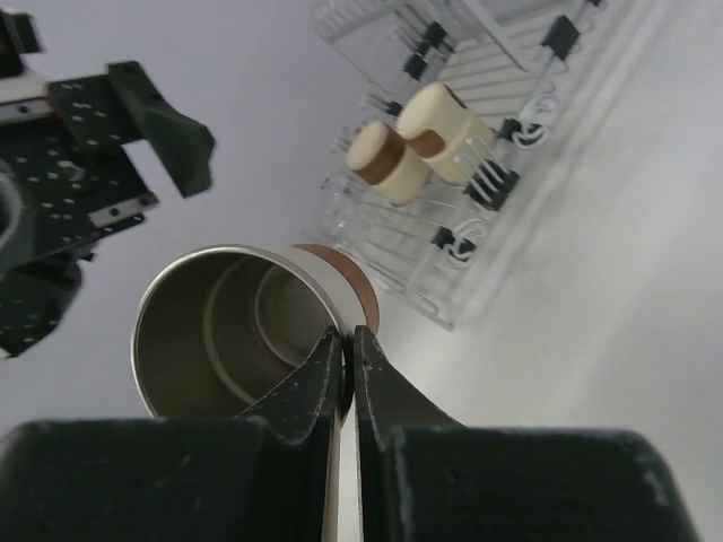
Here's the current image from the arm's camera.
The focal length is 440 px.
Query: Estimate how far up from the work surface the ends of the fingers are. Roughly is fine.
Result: The fingertips are 23cm off the work surface.
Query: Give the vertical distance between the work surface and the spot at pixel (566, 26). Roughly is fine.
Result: The spot at pixel (566, 26) is 8cm above the work surface.
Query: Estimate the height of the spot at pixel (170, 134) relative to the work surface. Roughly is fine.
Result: Relative to the work surface, the height of the spot at pixel (170, 134) is 31cm.
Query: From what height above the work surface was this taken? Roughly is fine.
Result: The camera is 31cm above the work surface.
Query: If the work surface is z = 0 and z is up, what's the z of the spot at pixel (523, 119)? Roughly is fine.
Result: The spot at pixel (523, 119) is 7cm above the work surface.
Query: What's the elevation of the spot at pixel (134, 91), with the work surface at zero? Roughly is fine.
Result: Relative to the work surface, the height of the spot at pixel (134, 91) is 34cm.
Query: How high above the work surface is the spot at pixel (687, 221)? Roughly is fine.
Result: Measured up from the work surface, the spot at pixel (687, 221) is at 0cm.
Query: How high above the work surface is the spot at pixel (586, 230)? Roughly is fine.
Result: Relative to the work surface, the height of the spot at pixel (586, 230) is 0cm.
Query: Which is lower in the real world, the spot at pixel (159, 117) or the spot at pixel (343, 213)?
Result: The one that's lower is the spot at pixel (343, 213).
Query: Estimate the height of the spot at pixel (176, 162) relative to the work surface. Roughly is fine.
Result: The spot at pixel (176, 162) is 30cm above the work surface.
